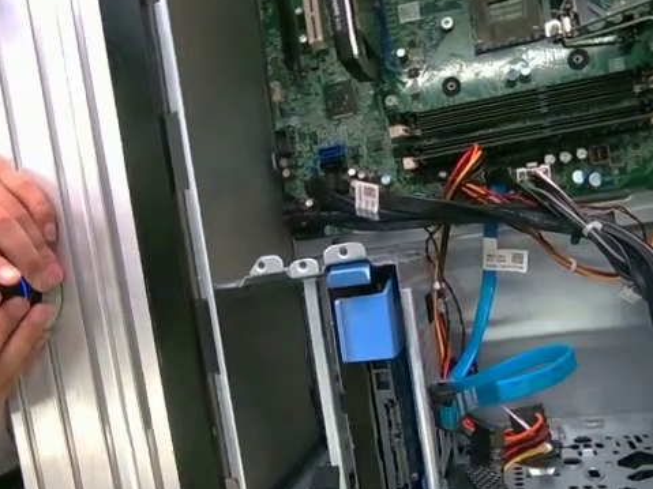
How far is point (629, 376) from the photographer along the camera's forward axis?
0.323 metres

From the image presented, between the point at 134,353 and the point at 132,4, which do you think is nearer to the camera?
the point at 132,4

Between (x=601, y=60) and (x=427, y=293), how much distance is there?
0.175 metres

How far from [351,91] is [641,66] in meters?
0.171

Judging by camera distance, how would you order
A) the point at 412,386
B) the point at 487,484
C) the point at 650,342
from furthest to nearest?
1. the point at 650,342
2. the point at 412,386
3. the point at 487,484

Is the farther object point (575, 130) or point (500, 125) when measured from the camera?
point (500, 125)

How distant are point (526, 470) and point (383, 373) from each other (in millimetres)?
137

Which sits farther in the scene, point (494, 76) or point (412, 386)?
point (494, 76)

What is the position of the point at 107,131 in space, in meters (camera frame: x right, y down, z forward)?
(-0.169, -0.087, 0.437)

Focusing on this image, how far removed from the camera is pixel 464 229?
0.348 meters

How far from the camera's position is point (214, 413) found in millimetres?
222

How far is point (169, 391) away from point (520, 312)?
0.740 feet

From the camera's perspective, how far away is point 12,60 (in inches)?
18.32

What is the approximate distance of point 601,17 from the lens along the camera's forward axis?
298 mm

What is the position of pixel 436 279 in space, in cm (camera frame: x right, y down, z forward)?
(6.1, 1.9, 29.3)

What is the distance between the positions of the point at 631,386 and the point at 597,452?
0.054 meters

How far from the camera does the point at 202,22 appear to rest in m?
0.293

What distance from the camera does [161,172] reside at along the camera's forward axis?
0.223 meters

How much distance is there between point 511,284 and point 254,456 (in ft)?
0.634

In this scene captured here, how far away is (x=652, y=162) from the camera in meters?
0.303

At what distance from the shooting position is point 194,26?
0.282 m

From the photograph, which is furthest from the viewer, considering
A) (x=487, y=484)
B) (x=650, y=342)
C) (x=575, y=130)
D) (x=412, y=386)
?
(x=650, y=342)

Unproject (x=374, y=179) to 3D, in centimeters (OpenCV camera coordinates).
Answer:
(3.1, -4.2, 35.3)
